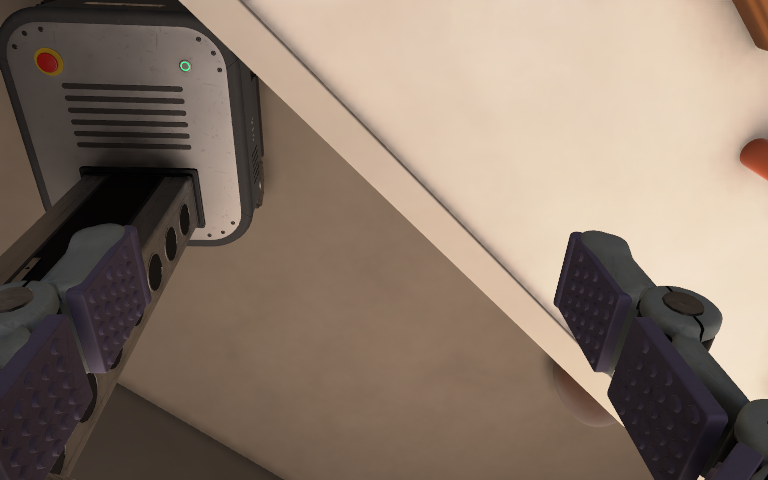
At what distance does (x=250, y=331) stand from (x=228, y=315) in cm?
8.2

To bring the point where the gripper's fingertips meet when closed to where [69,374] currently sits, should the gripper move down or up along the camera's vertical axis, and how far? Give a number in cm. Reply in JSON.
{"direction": "down", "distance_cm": 1.9}

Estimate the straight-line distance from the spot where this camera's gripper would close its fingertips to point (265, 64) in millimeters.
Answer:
362

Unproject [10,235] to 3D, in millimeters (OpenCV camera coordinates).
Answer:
(-956, -12, 1387)

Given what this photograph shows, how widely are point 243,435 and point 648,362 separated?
1894 millimetres

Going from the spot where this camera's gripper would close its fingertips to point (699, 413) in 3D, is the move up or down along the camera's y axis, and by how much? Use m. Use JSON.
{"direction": "down", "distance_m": 0.022}

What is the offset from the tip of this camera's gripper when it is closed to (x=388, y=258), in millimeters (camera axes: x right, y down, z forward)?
(19, 44, 1336)

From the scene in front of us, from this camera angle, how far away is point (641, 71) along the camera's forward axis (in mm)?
480

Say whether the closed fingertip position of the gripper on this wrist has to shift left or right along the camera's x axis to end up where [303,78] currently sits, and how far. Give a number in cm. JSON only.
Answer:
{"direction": "left", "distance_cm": 6.2}

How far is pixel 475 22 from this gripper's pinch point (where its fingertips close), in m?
0.375

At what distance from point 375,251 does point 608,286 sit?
1.346 m

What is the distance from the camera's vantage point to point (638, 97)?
0.492m

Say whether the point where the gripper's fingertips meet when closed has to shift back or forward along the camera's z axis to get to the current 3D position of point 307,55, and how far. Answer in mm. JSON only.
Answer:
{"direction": "forward", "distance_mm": 321}

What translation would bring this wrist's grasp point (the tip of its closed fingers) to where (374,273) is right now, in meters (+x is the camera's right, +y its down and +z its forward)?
(-0.019, 0.086, 1.359)

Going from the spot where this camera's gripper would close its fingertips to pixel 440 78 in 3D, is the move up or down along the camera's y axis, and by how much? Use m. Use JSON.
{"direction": "up", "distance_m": 0.148}

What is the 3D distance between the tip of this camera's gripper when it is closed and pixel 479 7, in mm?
375

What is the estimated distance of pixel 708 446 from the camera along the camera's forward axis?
8.9 centimetres

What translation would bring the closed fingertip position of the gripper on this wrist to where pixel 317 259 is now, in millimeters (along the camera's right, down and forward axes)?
(-173, 47, 1327)

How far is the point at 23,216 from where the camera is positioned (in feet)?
4.465

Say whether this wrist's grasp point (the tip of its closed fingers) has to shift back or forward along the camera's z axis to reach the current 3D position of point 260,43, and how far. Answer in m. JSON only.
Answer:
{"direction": "forward", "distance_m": 0.306}
